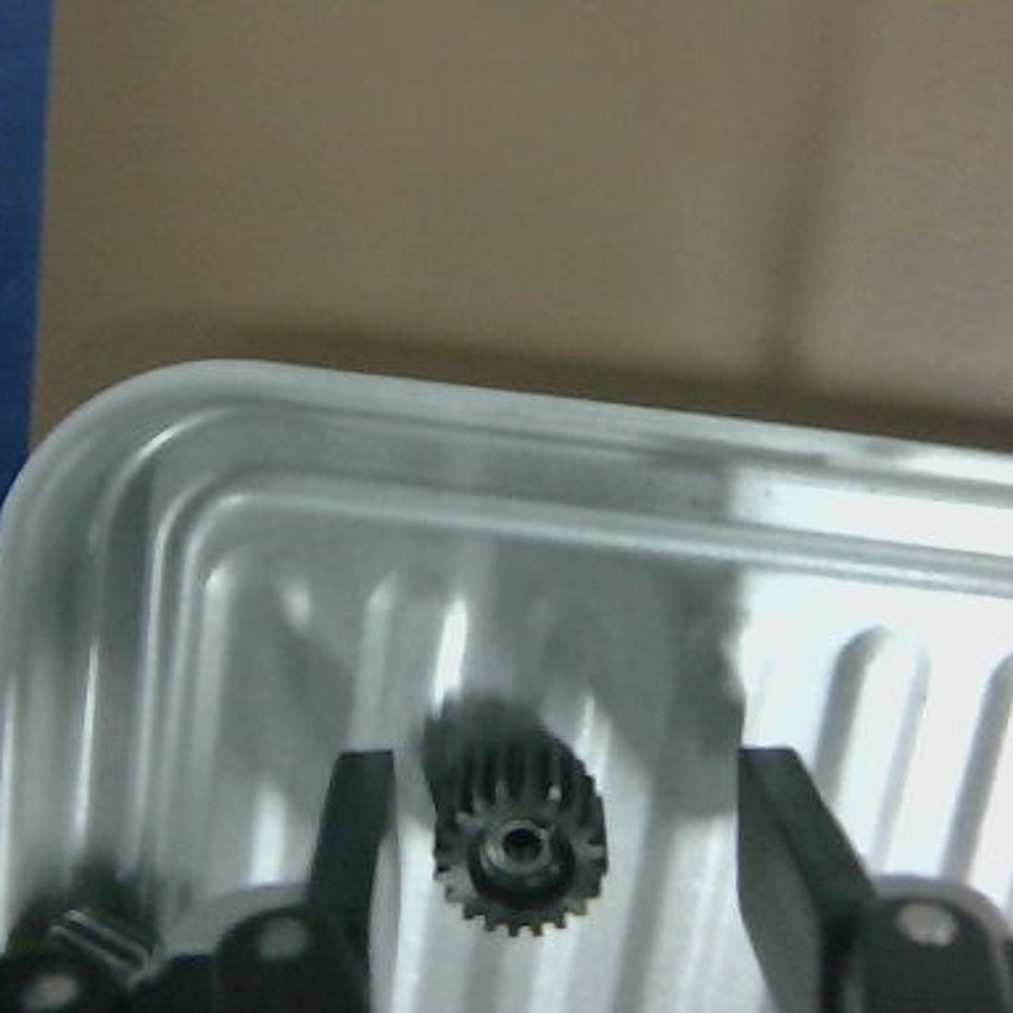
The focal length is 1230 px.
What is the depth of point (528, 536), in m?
0.153
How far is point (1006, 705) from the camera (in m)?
0.159
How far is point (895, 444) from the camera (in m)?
0.146
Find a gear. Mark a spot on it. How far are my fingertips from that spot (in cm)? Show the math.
Where the fingertips would meet: at (565, 825), depth ≈ 16.0 cm
Gear: at (518, 813), depth ≈ 15.0 cm
Ahead = object depth - fingertip depth = 15.0 - 16.0 = -1.0 cm
Right of the fingertips ≈ -0.7 cm
Down from the fingertips ≈ -0.5 cm
Distance = √(ahead² + right² + down²) = √((-1.0)² + (-0.7)² + (-0.5)²) = 1.3 cm
